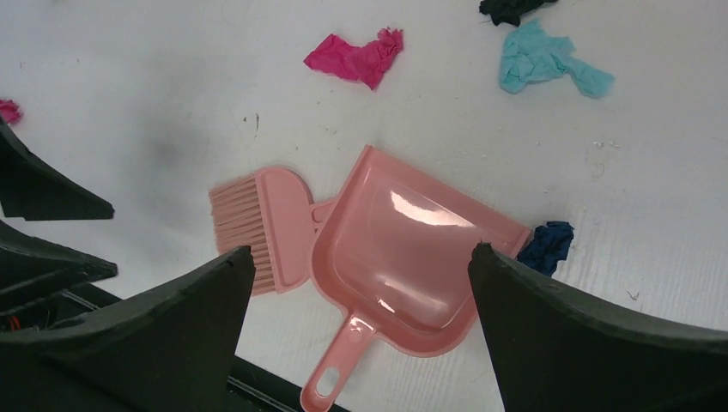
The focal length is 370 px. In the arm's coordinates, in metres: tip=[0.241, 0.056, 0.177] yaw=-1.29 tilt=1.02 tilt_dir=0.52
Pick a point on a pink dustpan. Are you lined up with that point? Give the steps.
Pink dustpan: at (403, 231)
Spot straight below the gripper: (433, 247)
Offset right in the picture ≈ -0.026 m
Offset up in the picture ≈ 0.014 m
Picture right, in the arm's axes = (cos(yaw), sin(yaw)) = (cos(-1.29), sin(-1.29)) = (0.277, -0.961)
Picture up, in the arm's axes = (-sin(yaw), cos(yaw)) = (0.961, 0.277)
Move = offset right × picture right + offset up × picture up = -0.026 × (0.277, -0.961) + 0.014 × (0.961, 0.277) = (0.006, 0.029) m
New position = tip + move = (0.241, 0.056) + (0.006, 0.029) = (0.247, 0.085) m
Distance to move = √(0.006² + 0.029²) = 0.030 m
Lined up (within 0.02 m)? 0.030 ≥ 0.02, so no
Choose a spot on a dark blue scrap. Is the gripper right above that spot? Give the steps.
Dark blue scrap: at (547, 249)
Spot straight below the gripper: (433, 247)
Offset right in the picture ≈ 0.082 m
Offset up in the picture ≈ -0.001 m
Picture right, in the arm's axes = (cos(yaw), sin(yaw)) = (cos(-1.29), sin(-1.29)) = (0.277, -0.961)
Picture up, in the arm's axes = (-sin(yaw), cos(yaw)) = (0.961, 0.277)
Move = offset right × picture right + offset up × picture up = 0.082 × (0.277, -0.961) + (-0.001) × (0.961, 0.277) = (0.022, -0.079) m
New position = tip + move = (0.241, 0.056) + (0.022, -0.079) = (0.263, -0.023) m
Distance to move = √(0.022² + (-0.079)²) = 0.082 m
Lined up (within 0.02 m)? 0.082 ≥ 0.02, so no
